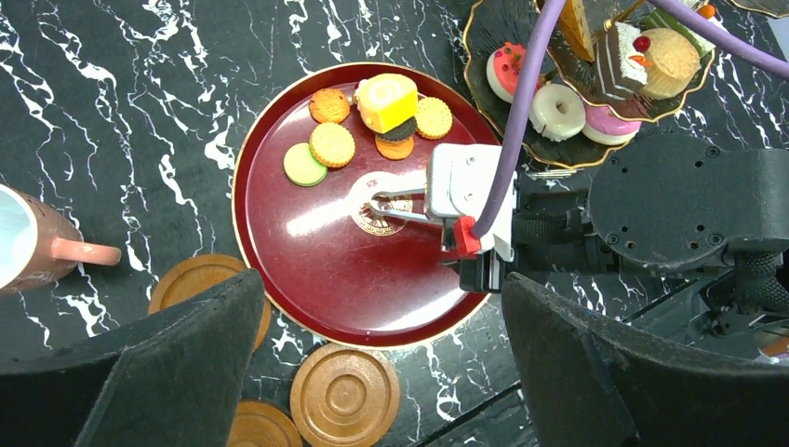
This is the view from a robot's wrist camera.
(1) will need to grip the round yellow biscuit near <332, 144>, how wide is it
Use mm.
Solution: 47 millimeters
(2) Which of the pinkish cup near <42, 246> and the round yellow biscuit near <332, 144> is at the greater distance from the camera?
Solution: the round yellow biscuit
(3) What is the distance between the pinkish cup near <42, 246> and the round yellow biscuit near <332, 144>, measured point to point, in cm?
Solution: 25.1 centimeters
